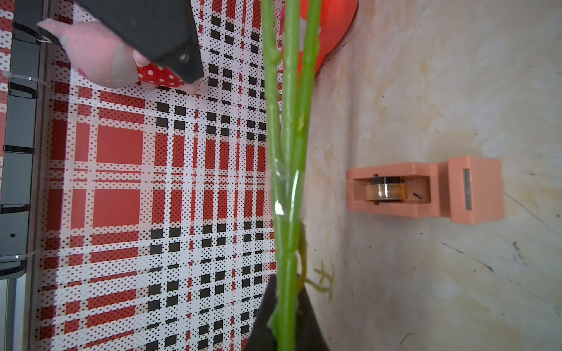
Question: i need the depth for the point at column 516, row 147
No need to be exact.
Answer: Seen from the camera, the point at column 516, row 147 lies at a depth of 15 cm.

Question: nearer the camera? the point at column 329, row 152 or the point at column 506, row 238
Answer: Of the point at column 329, row 152 and the point at column 506, row 238, the lower depth value goes to the point at column 506, row 238.

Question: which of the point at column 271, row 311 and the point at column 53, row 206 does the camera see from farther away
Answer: Comparing how far the point at column 271, row 311 and the point at column 53, row 206 are from the camera, the farther is the point at column 53, row 206.

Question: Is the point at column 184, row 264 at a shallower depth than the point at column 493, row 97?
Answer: no

